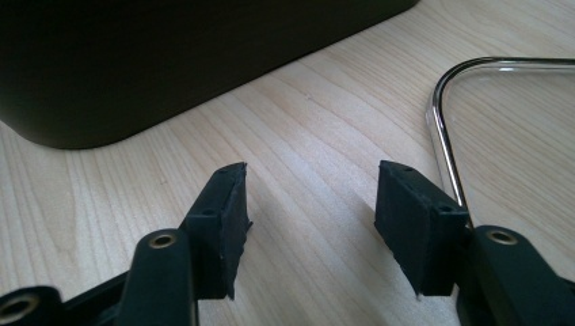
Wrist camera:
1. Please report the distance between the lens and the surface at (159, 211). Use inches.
4.3 inches
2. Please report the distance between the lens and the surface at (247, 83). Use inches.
5.7 inches
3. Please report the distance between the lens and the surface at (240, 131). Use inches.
5.1 inches
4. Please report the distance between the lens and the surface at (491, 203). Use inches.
4.4 inches
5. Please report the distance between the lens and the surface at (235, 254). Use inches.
2.9 inches
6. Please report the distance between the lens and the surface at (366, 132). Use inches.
5.1 inches
